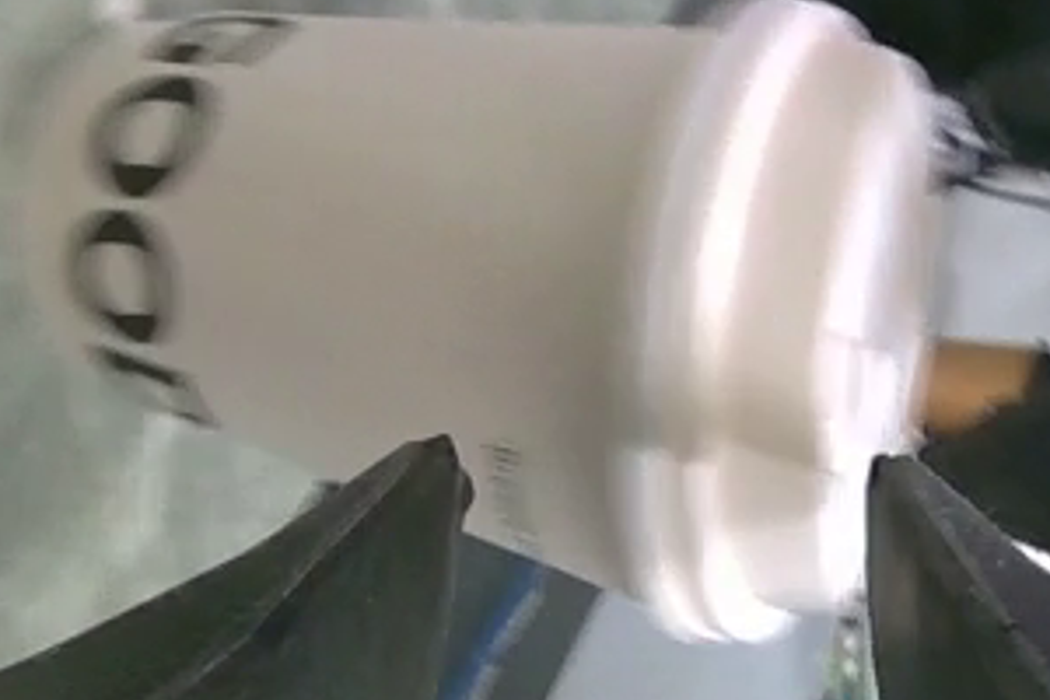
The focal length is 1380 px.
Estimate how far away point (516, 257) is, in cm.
16.4
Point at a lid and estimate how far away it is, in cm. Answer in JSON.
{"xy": [775, 344], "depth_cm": 15.5}
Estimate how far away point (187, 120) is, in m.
0.19
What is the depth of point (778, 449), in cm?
15.7
